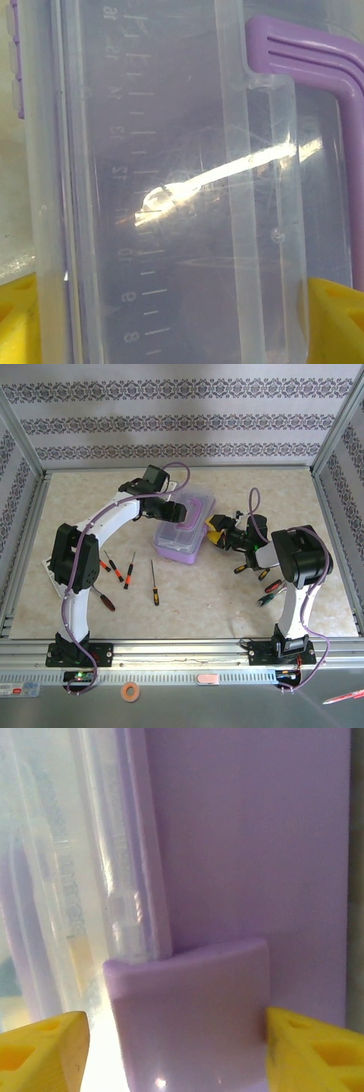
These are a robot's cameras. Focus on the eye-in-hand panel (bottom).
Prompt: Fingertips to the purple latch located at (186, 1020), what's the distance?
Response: 1.1 cm

